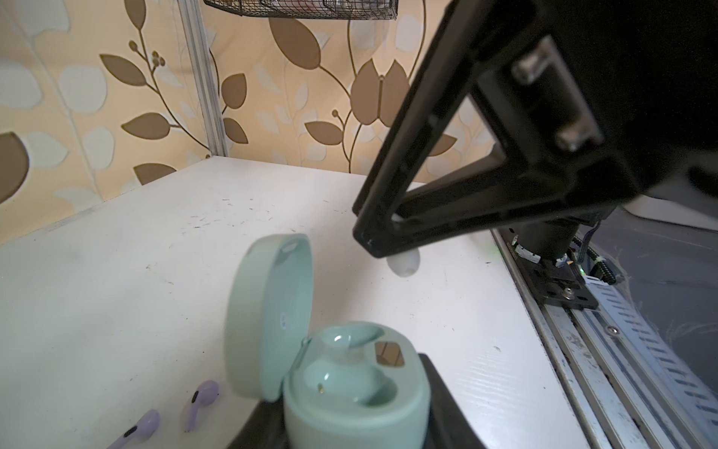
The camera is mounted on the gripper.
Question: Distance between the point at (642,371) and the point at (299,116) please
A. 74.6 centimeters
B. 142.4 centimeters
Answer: A. 74.6 centimeters

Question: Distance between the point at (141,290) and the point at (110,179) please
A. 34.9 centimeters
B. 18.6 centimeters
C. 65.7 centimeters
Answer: A. 34.9 centimeters

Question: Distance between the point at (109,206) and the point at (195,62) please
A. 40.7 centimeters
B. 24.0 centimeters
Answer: A. 40.7 centimeters

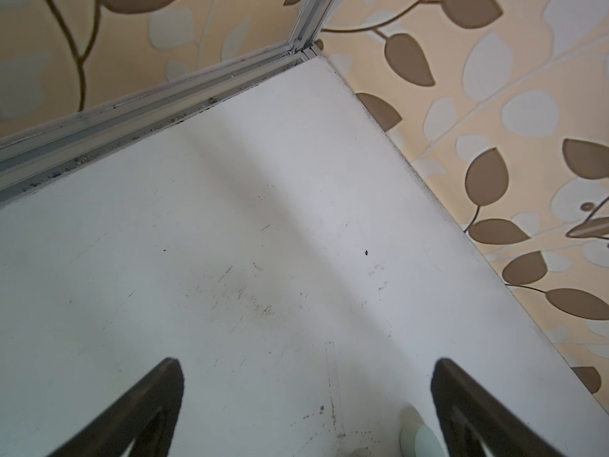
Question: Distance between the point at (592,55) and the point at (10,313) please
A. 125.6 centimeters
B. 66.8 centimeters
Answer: B. 66.8 centimeters

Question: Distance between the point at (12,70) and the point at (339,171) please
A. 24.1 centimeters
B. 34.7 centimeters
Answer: B. 34.7 centimeters

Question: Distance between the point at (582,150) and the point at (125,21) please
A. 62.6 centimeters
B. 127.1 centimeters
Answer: A. 62.6 centimeters

